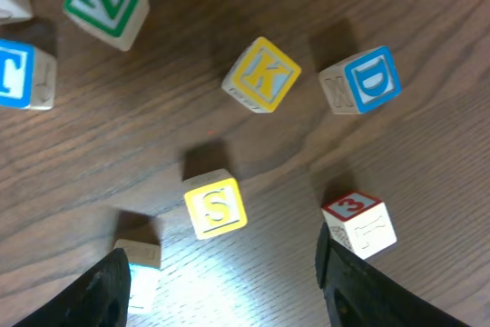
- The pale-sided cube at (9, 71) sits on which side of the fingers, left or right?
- Left.
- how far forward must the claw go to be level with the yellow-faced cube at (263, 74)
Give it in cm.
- Approx. 9.3 cm.
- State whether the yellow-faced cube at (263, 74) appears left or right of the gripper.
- Right.
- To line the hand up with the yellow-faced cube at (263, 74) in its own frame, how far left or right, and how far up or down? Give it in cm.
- 2.4 cm right, 4.8 cm up.
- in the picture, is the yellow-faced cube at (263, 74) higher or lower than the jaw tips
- Higher.
